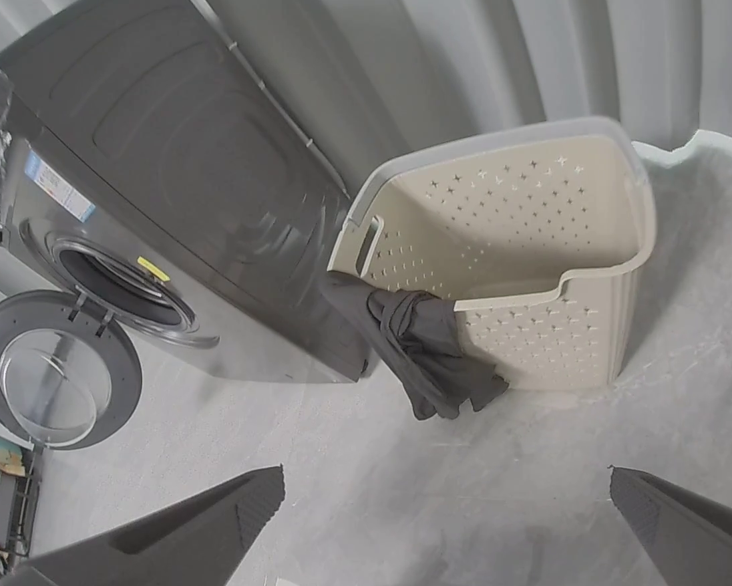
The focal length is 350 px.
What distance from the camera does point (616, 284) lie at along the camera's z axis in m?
0.255

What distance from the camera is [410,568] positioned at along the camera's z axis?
1.697ft

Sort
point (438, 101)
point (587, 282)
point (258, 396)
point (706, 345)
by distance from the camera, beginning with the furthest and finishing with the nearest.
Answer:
1. point (258, 396)
2. point (438, 101)
3. point (706, 345)
4. point (587, 282)

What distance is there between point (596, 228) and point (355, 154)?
24.96 inches

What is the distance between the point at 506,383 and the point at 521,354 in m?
0.095

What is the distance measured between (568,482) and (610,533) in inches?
4.16

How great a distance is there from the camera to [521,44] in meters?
0.586

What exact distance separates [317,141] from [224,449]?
891mm

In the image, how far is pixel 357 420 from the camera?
0.753 metres

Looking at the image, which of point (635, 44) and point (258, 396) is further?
point (258, 396)

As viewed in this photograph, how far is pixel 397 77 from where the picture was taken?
70.1 centimetres

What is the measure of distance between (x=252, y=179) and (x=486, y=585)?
2.613 feet

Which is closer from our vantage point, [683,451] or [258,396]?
[683,451]

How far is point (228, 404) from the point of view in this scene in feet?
3.472

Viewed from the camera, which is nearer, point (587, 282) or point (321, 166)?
point (587, 282)

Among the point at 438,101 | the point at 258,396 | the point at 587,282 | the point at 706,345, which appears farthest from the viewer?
the point at 258,396

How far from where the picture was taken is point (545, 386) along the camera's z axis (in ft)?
1.701

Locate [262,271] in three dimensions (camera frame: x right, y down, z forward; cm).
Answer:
(-18.0, -3.7, 60.7)

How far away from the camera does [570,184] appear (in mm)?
442

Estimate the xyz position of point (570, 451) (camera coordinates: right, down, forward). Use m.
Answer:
(0.324, 0.263, 0.469)

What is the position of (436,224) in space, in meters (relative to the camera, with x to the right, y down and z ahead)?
(0.128, -0.128, 0.629)

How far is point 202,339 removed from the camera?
774 millimetres

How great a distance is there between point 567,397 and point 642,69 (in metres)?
0.699
